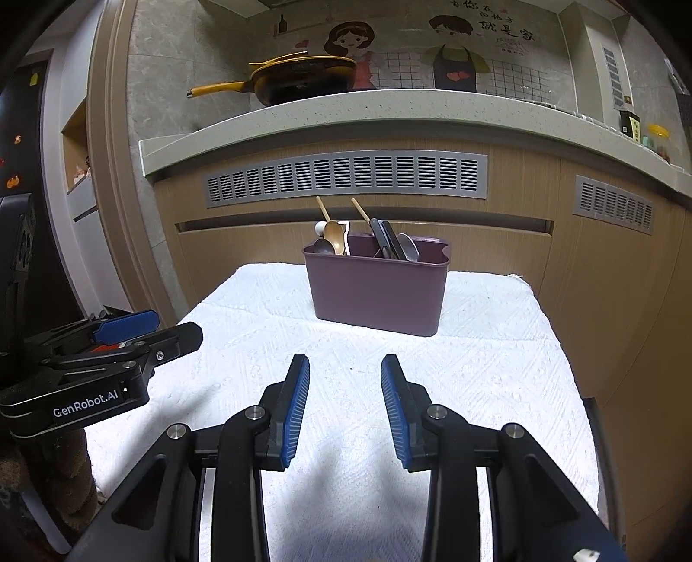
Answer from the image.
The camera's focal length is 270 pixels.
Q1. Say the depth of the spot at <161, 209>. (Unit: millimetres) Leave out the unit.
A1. 581

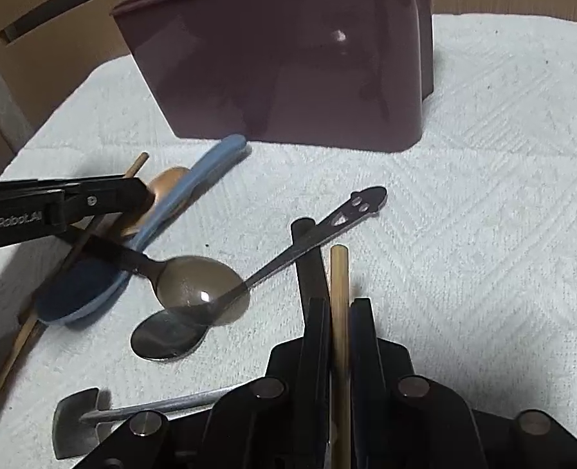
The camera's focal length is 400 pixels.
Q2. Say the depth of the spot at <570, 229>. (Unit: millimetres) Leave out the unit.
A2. 143

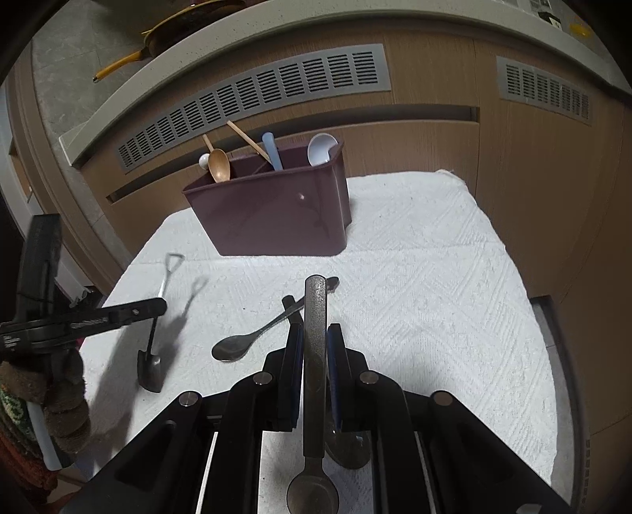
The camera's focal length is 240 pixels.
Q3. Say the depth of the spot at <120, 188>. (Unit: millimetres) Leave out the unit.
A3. 462

